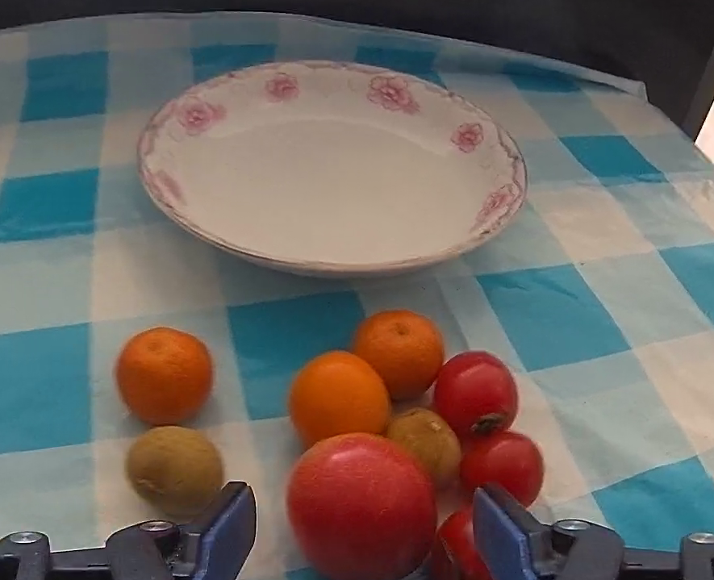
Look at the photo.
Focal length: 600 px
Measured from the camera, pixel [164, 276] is 10 in away.
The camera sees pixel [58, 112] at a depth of 13 in.
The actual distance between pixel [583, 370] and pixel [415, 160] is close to 6 in.
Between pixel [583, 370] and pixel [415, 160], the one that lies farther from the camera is pixel [415, 160].
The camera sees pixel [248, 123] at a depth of 13 in.
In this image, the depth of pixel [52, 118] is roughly 13 in.
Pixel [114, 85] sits 14 in from the camera.
